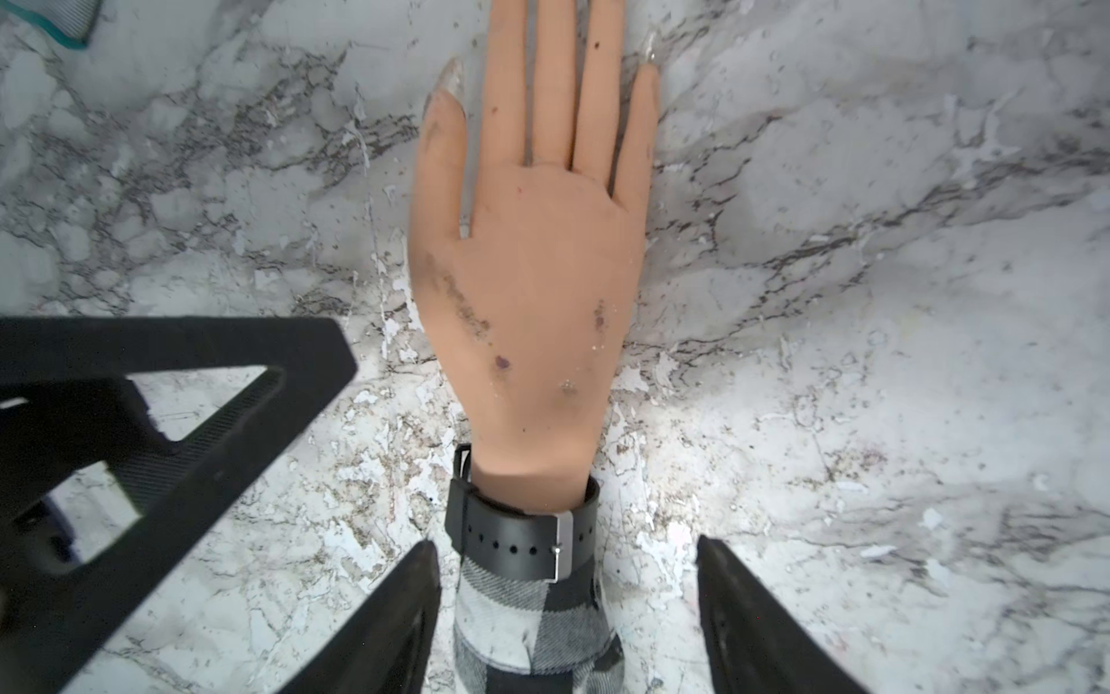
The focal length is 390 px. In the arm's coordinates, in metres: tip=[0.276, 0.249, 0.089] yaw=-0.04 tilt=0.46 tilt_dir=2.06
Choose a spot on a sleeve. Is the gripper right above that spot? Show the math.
Sleeve: pixel (537, 642)
Spot straight below the gripper: (604, 452)
Error right in the picture ≈ -0.016 m
Error up in the picture ≈ -0.048 m
Picture right, in the arm's axes = (cos(yaw), sin(yaw)) = (cos(-0.04), sin(-0.04)) = (0.999, -0.040)
Picture up, in the arm's axes = (-sin(yaw), cos(yaw)) = (0.040, 0.999)
Move = error right · picture right + error up · picture up = -0.016 · (0.999, -0.040) + (-0.048) · (0.040, 0.999) = (-0.018, -0.047) m
Goal = tip + move = (0.276, 0.249) + (-0.018, -0.047) = (0.258, 0.202) m
Distance to move = √((-0.018)² + (-0.047)²) = 0.050 m
Lined up (within 0.02 m)? 0.050 ≥ 0.02, so no
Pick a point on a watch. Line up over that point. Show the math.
Watch: pixel (522, 545)
Spot straight below the gripper: (604, 452)
Error right in the picture ≈ -0.021 m
Error up in the picture ≈ -0.016 m
Picture right, in the arm's axes = (cos(yaw), sin(yaw)) = (cos(-0.04), sin(-0.04)) = (0.999, -0.040)
Picture up, in the arm's axes = (-sin(yaw), cos(yaw)) = (0.040, 0.999)
Move = error right · picture right + error up · picture up = -0.021 · (0.999, -0.040) + (-0.016) · (0.040, 0.999) = (-0.022, -0.015) m
Goal = tip + move = (0.276, 0.249) + (-0.022, -0.015) = (0.254, 0.234) m
Distance to move = √((-0.022)² + (-0.015)²) = 0.027 m
Lined up to begin with (within 0.02 m)? 0.027 ≥ 0.02, so no
